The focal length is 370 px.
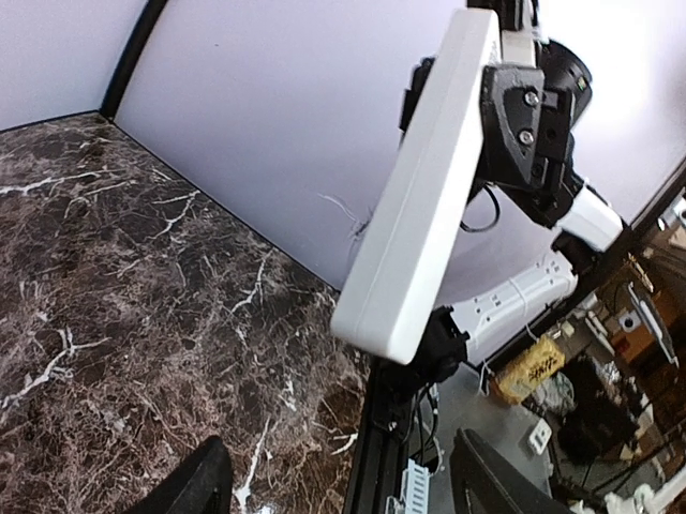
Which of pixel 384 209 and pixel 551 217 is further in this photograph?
pixel 551 217

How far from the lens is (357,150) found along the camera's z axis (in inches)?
24.79

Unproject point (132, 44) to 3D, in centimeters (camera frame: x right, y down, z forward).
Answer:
(-41.2, -43.8, 58.7)

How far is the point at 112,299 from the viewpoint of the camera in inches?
14.33

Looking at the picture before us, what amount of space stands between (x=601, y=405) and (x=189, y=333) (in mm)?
3424

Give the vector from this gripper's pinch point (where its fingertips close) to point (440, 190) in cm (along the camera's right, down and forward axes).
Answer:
(2.8, -7.4, 1.1)

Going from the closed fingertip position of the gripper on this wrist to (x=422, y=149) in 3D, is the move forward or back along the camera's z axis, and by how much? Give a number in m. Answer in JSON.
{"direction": "forward", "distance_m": 0.017}

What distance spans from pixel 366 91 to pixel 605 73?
17.41 inches

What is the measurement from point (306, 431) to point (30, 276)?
361 millimetres

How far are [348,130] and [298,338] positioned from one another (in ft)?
1.187

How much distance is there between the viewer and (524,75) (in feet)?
0.399

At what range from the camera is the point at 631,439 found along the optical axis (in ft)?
7.652

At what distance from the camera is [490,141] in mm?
136

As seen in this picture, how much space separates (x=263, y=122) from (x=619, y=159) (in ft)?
2.212

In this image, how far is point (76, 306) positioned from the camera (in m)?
0.325

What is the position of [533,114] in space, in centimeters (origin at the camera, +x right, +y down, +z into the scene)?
(8.4, -6.1, 13.1)

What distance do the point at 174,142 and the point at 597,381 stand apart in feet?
11.472

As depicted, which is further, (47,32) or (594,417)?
(594,417)

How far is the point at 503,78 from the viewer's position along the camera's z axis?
4.55 inches

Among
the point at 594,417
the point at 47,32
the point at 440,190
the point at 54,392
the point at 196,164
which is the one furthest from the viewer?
the point at 594,417

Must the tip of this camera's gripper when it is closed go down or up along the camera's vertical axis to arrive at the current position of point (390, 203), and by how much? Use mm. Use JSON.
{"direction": "up", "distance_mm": 70}

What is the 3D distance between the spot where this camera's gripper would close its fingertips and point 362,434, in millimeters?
396

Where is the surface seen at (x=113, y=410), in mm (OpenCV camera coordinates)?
(-204, 141, 278)

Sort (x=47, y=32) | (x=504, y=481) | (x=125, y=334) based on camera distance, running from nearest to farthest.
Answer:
(x=504, y=481) < (x=125, y=334) < (x=47, y=32)

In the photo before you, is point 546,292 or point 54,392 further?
point 546,292

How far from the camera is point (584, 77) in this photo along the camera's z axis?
208 mm

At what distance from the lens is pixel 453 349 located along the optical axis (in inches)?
17.79
